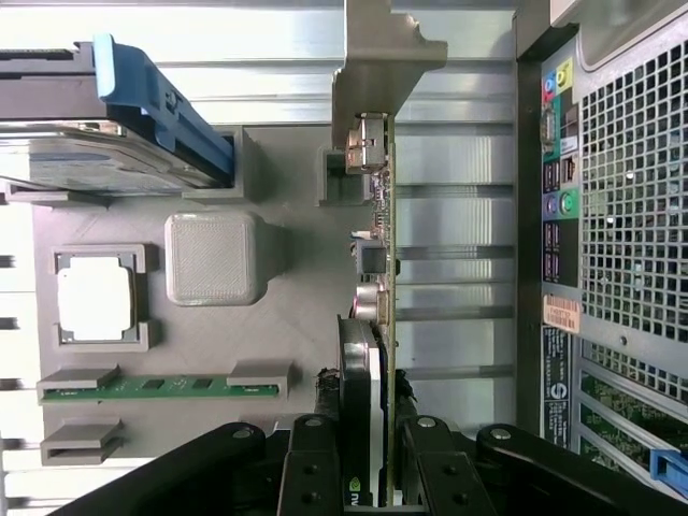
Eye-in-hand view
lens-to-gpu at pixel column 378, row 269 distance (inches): 5.3
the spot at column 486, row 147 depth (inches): 10.7
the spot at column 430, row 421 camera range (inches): 4.3
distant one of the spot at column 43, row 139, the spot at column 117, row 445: spot at column 117, row 445
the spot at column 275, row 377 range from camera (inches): 9.8
